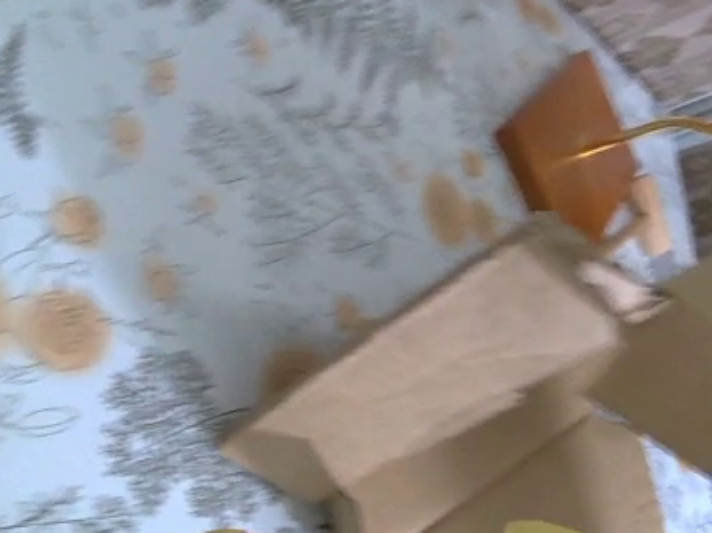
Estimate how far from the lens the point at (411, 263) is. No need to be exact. 41 cm.
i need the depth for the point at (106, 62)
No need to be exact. 29 cm.
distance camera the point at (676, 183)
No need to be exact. 83 cm.
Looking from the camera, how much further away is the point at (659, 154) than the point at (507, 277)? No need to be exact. 60 cm.
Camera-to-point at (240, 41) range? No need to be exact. 35 cm.
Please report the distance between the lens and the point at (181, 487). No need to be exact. 27 cm.
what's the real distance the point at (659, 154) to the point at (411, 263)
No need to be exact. 51 cm.
